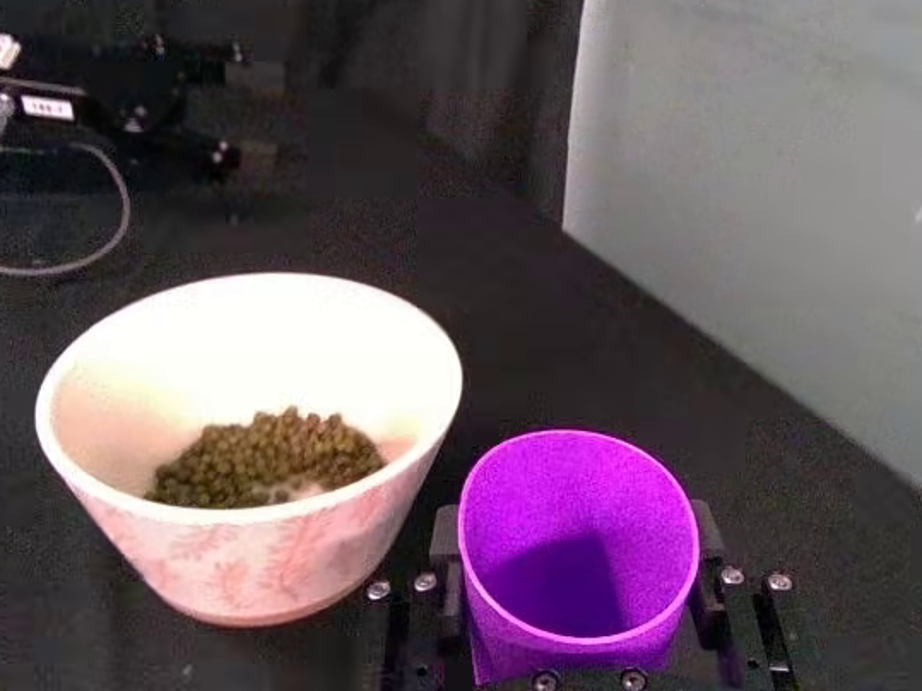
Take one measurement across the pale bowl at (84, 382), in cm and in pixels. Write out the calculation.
Physical size ≈ 12.9 cm
Edges: (119, 549), (401, 298)
Apparent size = √((401 - 119)² + (549 - 298)²) = 378 px
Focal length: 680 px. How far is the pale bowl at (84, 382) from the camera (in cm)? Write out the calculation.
Distance = focal length × physical size / apparent size = 680 × 12.9 / 378 = 23.2 cm
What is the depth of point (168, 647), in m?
0.22
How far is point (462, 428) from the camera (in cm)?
33.8
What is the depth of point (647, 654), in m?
0.13
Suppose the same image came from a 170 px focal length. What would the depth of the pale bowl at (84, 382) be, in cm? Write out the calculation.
Distance = focal length × physical size / apparent size = 170 × 12.9 / 378 = 5.8 cm
